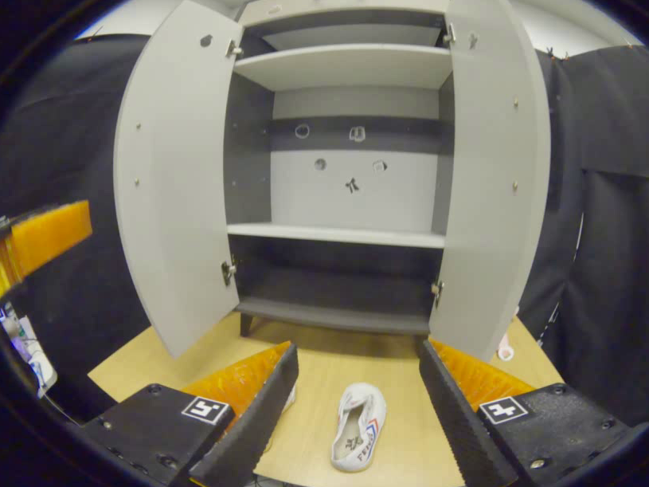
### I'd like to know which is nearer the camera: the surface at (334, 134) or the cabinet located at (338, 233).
the cabinet located at (338, 233)

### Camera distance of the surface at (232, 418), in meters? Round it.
0.07 m

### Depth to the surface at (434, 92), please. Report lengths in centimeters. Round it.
55 cm

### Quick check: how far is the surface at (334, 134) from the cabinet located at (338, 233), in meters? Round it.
0.38 m

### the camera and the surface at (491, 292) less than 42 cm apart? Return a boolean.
true

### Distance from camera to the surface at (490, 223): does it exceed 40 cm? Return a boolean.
false

